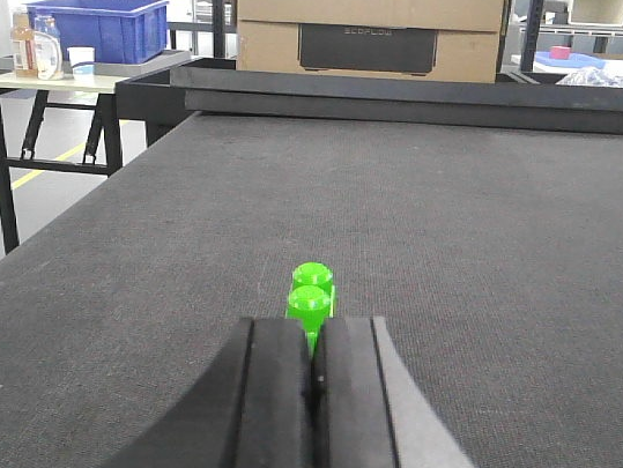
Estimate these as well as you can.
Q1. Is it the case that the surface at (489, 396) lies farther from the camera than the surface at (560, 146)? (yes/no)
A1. no

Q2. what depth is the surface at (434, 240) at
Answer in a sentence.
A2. The camera sees the surface at (434, 240) at a depth of 55.6 cm.

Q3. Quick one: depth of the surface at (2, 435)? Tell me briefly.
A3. The scene depth at the surface at (2, 435) is 30.6 cm.

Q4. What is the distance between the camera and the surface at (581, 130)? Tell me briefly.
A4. The depth of the surface at (581, 130) is 102.6 cm.

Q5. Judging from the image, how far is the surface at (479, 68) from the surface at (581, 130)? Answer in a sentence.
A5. The actual distance between the surface at (479, 68) and the surface at (581, 130) is close to 21.6 cm.

